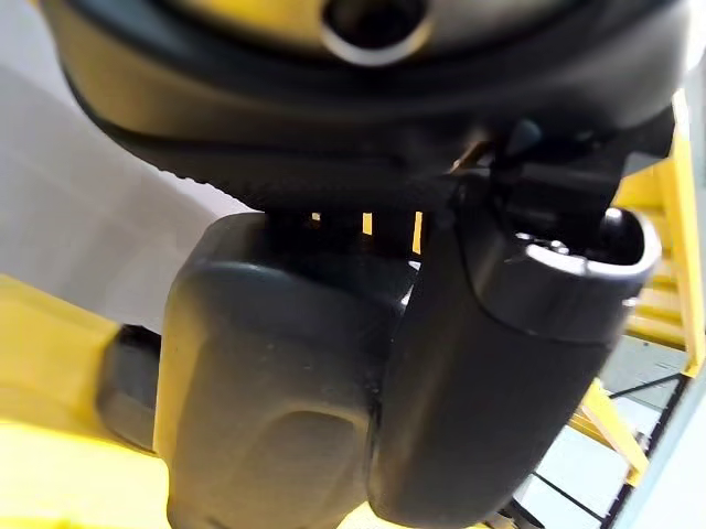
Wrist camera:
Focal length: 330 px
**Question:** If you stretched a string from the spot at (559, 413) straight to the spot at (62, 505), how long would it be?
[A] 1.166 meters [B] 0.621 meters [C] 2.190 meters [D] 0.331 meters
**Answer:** D

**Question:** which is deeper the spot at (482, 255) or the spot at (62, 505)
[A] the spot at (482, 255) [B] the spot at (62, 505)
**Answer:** B

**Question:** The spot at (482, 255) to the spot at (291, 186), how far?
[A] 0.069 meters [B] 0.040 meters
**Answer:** B

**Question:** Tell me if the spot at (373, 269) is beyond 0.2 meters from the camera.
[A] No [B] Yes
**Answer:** A

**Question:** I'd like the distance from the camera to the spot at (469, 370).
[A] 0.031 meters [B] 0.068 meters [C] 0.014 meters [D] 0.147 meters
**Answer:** B

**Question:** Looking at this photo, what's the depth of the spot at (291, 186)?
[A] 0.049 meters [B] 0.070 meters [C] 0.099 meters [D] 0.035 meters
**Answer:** B

